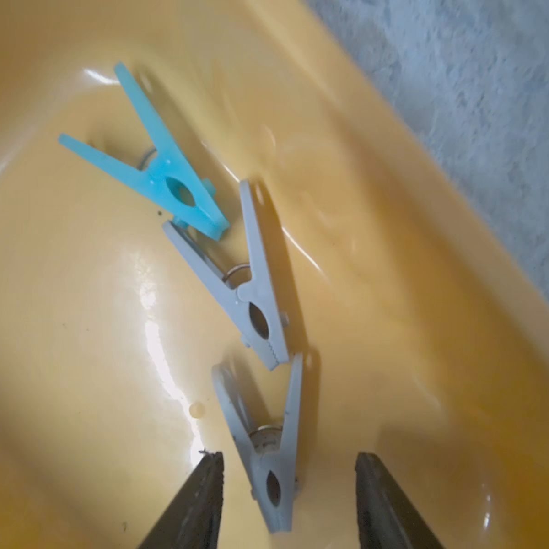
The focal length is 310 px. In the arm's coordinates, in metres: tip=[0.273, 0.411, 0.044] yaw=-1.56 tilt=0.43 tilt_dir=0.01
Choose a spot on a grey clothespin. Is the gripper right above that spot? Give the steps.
Grey clothespin: at (271, 471)
Spot straight below the gripper: (291, 442)
Gap right in the picture ≈ -0.007 m
Gap up in the picture ≈ -0.010 m
Picture right, in the arm's axes = (cos(yaw), sin(yaw)) = (cos(-1.56), sin(-1.56)) = (0.011, -1.000)
Picture up, in the arm's axes = (-sin(yaw), cos(yaw)) = (1.000, 0.011)
Move = gap right * picture right + gap up * picture up = -0.007 * (0.011, -1.000) + (-0.010) * (1.000, 0.011) = (-0.010, 0.007) m
Target = tip + move = (0.273, 0.411) + (-0.010, 0.007) = (0.263, 0.418) m
Length of the move = sqrt((-0.010)^2 + 0.007^2) = 0.012 m
Lined up (within 0.02 m)? 0.012 < 0.02, so yes
